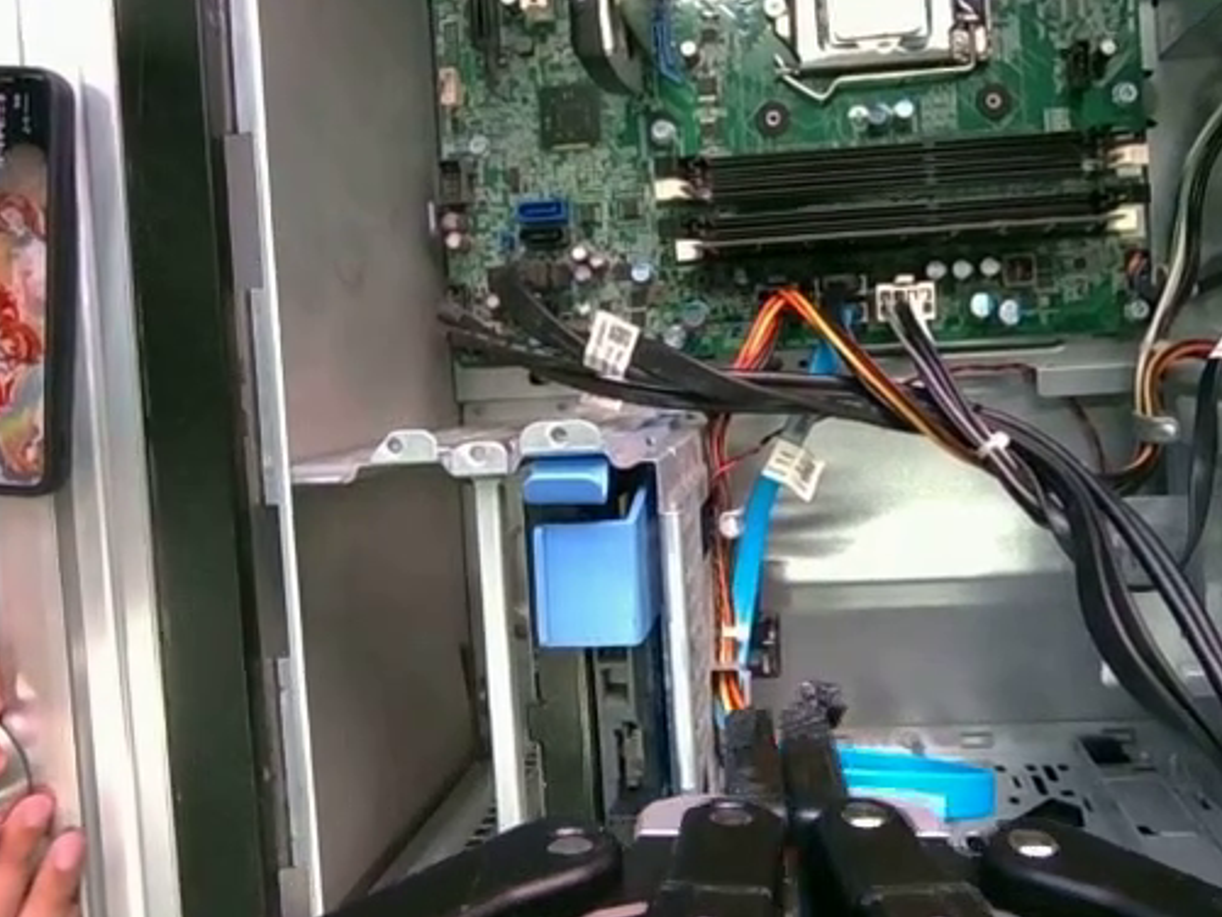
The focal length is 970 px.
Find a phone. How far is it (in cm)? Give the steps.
Location: (6, 115)
Endpoints: (7, 69), (7, 491)
Span in the image = 491 − 69 = 422 px
Real span ≈ 16.4 cm
Depth = focal length × real span / span in the image = 970 × 16.4 / 422 = 37.7 cm
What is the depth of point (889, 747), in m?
0.342
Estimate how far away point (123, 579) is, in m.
0.384
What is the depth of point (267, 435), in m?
0.197
